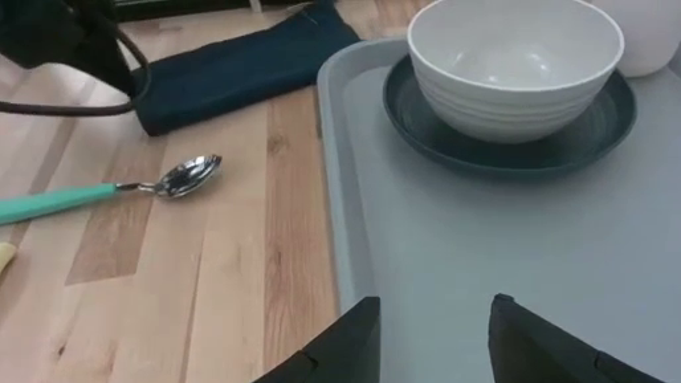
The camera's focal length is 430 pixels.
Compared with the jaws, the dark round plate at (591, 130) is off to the right.
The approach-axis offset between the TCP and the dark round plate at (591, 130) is 0.253 m.
